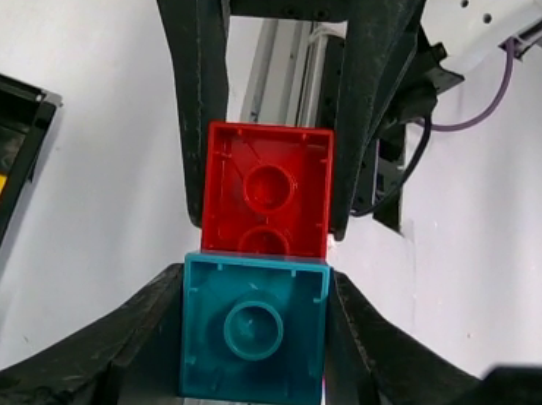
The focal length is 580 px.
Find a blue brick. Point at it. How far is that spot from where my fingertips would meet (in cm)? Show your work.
Where the fingertips would meet: at (254, 281), depth ≈ 14.9 cm
Blue brick: at (254, 307), depth ≈ 12.9 cm
Ahead = object depth - fingertip depth = 12.9 - 14.9 = -2.0 cm
Right of the fingertips ≈ 0.1 cm
Down from the fingertips ≈ 0.4 cm
Total distance = sqrt(ahead^2 + right^2 + down^2) = sqrt((-2.0)^2 + 0.1^2 + 0.4^2) = 2.0 cm
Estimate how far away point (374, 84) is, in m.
0.140
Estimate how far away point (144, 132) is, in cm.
48.4
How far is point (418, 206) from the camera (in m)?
0.614
